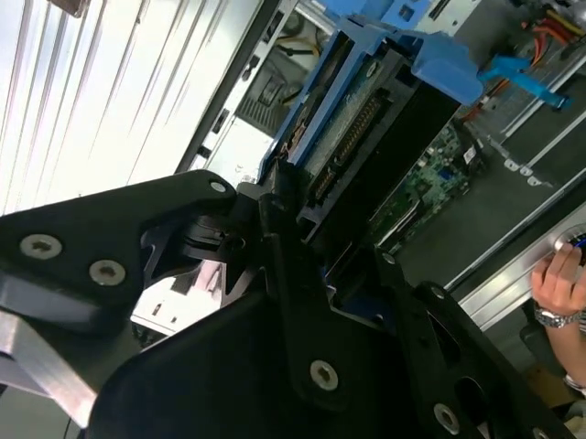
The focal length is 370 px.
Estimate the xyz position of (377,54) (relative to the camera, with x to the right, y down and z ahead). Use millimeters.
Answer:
(29, -55, 122)

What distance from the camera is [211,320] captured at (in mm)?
72

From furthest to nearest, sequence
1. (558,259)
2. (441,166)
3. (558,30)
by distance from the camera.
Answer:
(558,259), (441,166), (558,30)

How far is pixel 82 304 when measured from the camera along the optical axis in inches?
2.42

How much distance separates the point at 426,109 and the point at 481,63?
1.422ft

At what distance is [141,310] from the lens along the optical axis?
717mm

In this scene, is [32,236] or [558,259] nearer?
[32,236]

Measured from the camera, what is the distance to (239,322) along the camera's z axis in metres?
0.074

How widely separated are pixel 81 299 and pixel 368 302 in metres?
0.079

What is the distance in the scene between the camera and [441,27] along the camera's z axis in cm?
29.1

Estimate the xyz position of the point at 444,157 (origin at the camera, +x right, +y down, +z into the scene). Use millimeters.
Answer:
(213, -84, 502)

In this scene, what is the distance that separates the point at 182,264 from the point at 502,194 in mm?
449

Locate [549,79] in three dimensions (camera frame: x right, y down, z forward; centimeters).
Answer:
(24.3, -13.0, 33.7)

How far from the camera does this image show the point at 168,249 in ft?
0.322

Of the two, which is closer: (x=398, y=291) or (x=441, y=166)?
(x=398, y=291)

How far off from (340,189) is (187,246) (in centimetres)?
5.1

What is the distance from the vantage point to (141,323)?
73.7cm

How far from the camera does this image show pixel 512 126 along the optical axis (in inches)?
13.83

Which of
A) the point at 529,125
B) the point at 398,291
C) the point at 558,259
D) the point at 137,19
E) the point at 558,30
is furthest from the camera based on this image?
the point at 558,259

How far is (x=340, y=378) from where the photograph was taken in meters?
0.065

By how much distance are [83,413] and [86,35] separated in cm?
51.9

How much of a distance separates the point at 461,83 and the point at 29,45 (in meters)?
0.556

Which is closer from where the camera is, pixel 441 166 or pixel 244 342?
pixel 244 342
